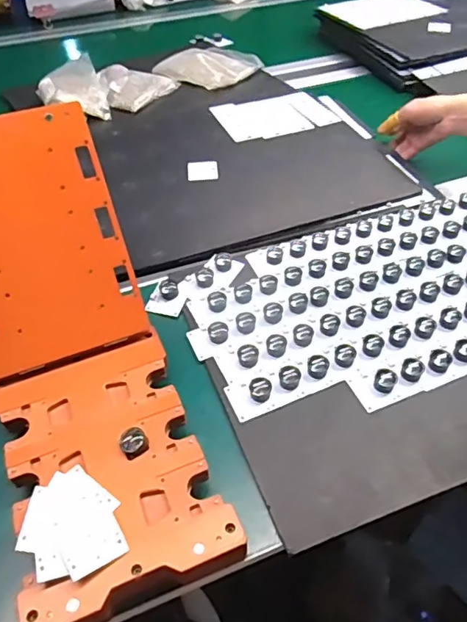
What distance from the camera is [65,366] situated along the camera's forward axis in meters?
0.505

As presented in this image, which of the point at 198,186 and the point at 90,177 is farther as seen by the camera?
the point at 198,186

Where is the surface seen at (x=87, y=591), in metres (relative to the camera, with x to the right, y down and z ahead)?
(-0.106, 0.204, 0.367)

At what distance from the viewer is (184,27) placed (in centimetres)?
142.8

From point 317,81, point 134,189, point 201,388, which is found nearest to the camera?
point 201,388

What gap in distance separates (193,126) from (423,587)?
86.7 cm

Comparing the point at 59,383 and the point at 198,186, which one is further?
the point at 198,186

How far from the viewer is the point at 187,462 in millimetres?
437

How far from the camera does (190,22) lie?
142.3cm

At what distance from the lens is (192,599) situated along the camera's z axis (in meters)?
0.547

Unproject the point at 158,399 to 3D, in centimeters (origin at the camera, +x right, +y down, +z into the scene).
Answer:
(-7.1, 8.4, 48.2)

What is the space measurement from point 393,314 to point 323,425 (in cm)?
16.9

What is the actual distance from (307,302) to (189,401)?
18.5 centimetres

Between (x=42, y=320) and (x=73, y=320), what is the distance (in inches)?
1.13

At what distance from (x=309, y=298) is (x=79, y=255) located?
0.263 meters

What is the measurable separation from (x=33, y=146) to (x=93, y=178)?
0.059 m

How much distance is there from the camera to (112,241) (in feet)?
1.663

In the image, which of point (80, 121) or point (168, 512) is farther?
point (80, 121)

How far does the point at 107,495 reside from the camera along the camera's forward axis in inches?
16.22

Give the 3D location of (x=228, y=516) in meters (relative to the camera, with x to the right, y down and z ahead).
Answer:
(-0.004, 0.164, 0.403)

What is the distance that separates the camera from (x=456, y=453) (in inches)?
18.31

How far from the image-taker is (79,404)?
48.0 centimetres

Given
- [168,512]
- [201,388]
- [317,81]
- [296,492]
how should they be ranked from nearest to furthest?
[168,512] < [296,492] < [201,388] < [317,81]
